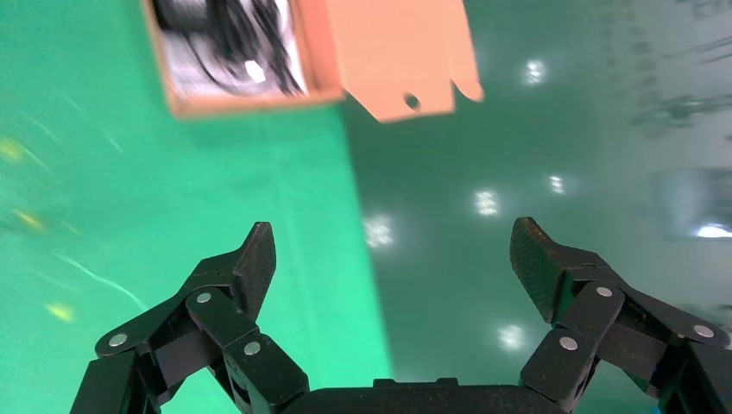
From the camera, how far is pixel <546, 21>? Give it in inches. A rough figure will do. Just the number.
28
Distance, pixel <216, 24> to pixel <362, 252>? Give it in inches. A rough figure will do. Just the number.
12
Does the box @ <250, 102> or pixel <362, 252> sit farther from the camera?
pixel <362, 252>
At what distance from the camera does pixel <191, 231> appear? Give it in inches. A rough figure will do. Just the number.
15
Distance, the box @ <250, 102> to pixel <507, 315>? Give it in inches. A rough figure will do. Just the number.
22
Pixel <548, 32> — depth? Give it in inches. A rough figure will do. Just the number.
28
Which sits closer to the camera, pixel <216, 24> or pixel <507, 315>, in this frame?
pixel <216, 24>
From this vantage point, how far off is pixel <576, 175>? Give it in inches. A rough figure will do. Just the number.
29
